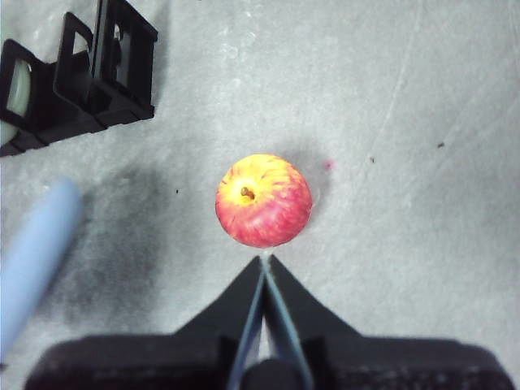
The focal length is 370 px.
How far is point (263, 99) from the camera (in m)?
0.37
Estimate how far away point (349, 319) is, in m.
0.29
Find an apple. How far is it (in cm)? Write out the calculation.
Position in the image: (264, 198)
Edge pixels: (229, 168), (296, 235)
Span in the image = sqrt((296 - 229)**2 + (235 - 168)**2) = 95 px
Physical span ~ 7.4 cm
Distance = focal length * physical span / span in the image = 370 * 7.4 / 95 = 28.8 cm
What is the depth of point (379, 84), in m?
0.33
